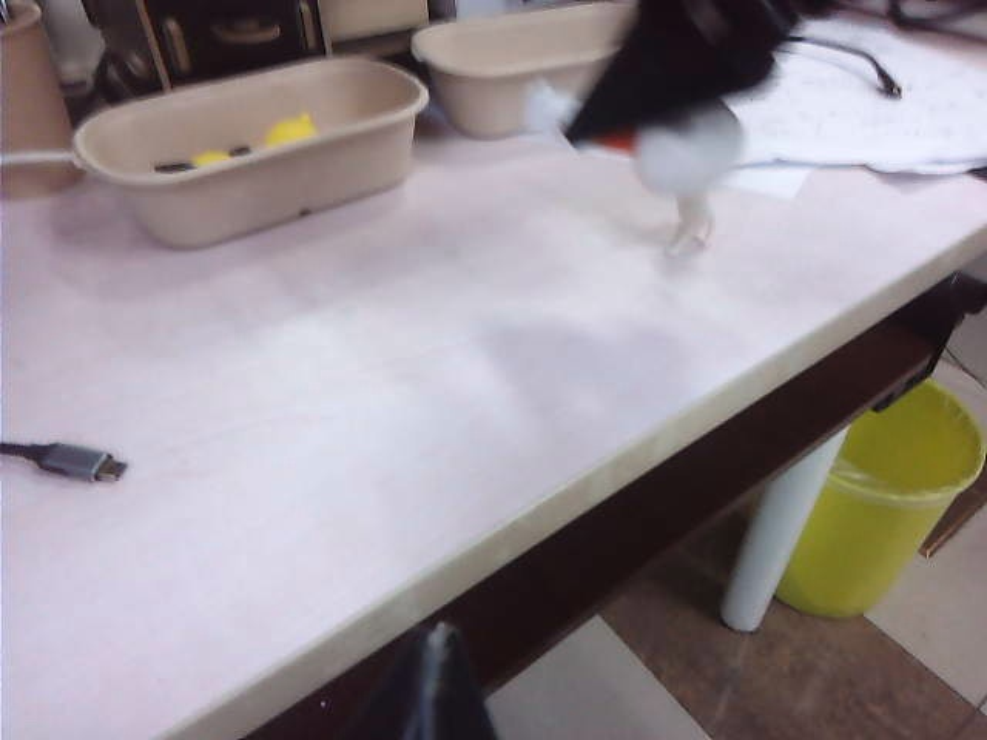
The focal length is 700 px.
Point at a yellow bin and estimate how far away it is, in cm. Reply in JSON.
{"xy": [893, 501], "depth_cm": 82.5}
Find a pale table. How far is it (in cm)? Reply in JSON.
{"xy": [386, 401], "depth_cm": 28.5}
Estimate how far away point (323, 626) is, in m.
0.212
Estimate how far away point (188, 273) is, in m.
0.358
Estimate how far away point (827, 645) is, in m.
0.973
